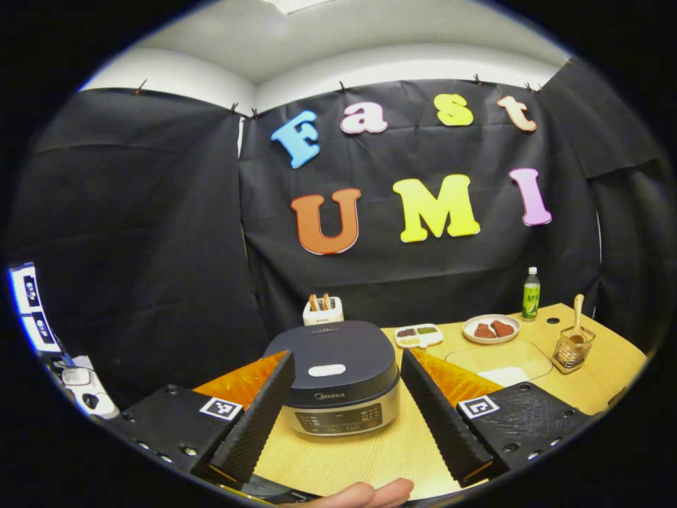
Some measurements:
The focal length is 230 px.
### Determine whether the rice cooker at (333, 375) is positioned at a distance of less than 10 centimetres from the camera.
No.

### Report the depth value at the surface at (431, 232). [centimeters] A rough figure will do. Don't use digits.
Eighty-five centimetres.

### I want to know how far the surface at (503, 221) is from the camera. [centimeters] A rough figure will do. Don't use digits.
Seventy-two centimetres.

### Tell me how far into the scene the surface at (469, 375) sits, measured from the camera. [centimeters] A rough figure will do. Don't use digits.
Eight centimetres.

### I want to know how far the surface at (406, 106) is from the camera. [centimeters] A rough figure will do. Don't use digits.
Eighty-two centimetres.

